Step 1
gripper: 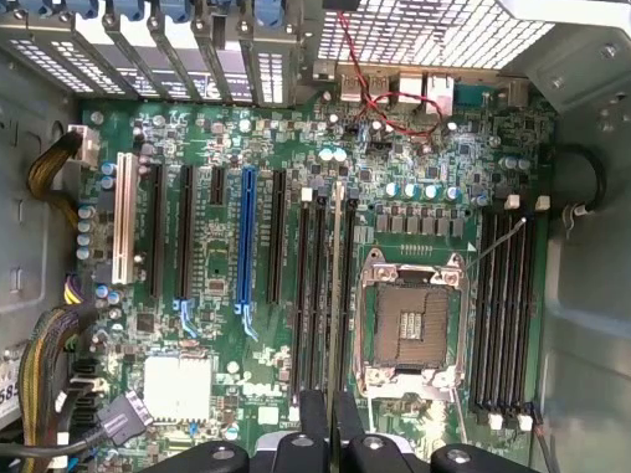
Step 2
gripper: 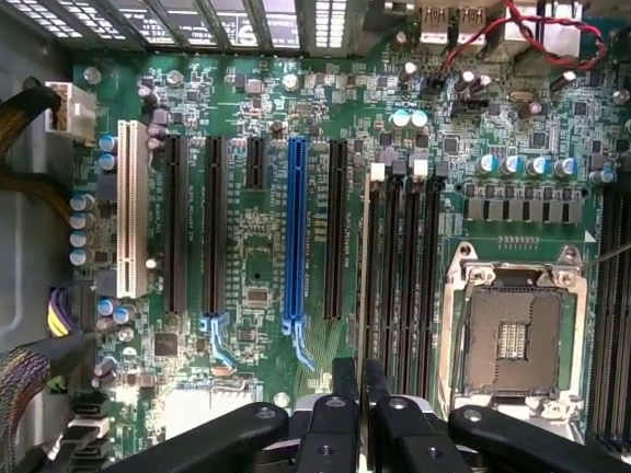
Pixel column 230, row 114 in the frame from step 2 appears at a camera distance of 0.219 m.
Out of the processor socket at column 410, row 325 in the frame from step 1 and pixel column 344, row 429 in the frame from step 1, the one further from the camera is the processor socket at column 410, row 325 in the frame from step 1.
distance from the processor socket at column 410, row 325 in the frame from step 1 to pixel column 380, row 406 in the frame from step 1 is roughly 0.059 m
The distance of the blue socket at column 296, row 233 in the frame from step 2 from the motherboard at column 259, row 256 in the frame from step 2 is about 0.023 m.
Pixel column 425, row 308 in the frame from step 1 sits 0.336 m from the camera.
